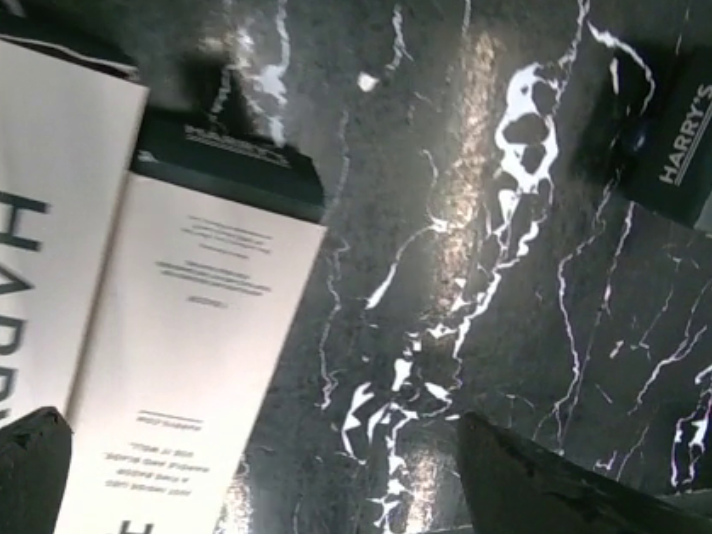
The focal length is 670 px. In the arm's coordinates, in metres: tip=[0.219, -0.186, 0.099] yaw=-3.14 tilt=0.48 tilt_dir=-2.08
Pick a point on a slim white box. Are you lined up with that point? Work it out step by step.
Slim white box: pixel (11, 123)
Spot straight below the gripper: (224, 329)
Error right in the image ≈ -0.051 m
Error up in the image ≈ 0.060 m
Image right, in the arm's axes = (cos(yaw), sin(yaw)) = (cos(-3.14), sin(-3.14)) = (-1.000, -0.002)
Image up, in the arm's axes = (-sin(yaw), cos(yaw)) = (0.002, -1.000)
Move = error right × image right + error up × image up = -0.051 × (-1.000, -0.002) + 0.060 × (0.002, -1.000) = (0.051, -0.060) m
Target = tip + move = (0.219, -0.186) + (0.051, -0.060) = (0.270, -0.246) m
Length of the move = √(0.051² + (-0.060)²) = 0.079 m
Lined up (within 0.02 m)? 0.079 ≥ 0.02, so no
